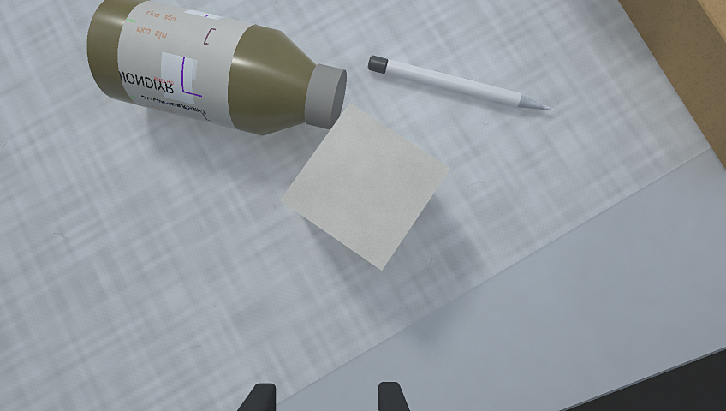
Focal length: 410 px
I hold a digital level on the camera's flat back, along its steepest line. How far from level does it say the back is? about 8°
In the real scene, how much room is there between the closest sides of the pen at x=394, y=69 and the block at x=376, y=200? about 4 cm
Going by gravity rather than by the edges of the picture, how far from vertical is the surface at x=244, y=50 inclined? about 84°
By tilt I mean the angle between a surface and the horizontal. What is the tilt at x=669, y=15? about 90°
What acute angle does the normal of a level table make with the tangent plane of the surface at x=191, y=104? about 28°
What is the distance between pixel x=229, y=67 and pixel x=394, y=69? about 9 cm
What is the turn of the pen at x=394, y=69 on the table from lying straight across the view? about 16°
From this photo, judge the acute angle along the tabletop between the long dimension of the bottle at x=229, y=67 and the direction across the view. about 14°
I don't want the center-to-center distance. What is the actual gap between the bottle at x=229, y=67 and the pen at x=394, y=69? about 2 cm
